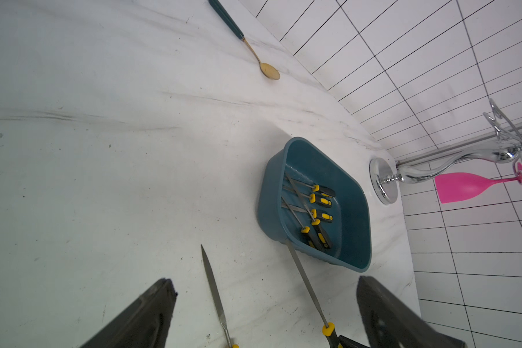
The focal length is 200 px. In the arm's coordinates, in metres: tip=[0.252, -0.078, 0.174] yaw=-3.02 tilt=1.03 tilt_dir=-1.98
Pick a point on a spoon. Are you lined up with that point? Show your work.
Spoon: at (245, 41)
Going straight down, the gripper lands at: (163, 268)
Gap right in the image ≈ 0.089 m
Gap up in the image ≈ 0.391 m
Image right, in the arm's axes = (cos(yaw), sin(yaw)) = (cos(-3.02), sin(-3.02)) = (-0.993, -0.121)
Image up, in the arm's axes = (-sin(yaw), cos(yaw)) = (0.121, -0.993)
Move = gap right × image right + gap up × image up = 0.089 × (-0.993, -0.121) + 0.391 × (0.121, -0.993) = (-0.041, -0.399) m
New position = tip + move = (0.252, -0.078) + (-0.041, -0.399) = (0.211, -0.477) m
Distance to move = √((-0.041)² + (-0.399)²) = 0.401 m
Lined up (within 0.02 m)? 0.401 ≥ 0.02, so no
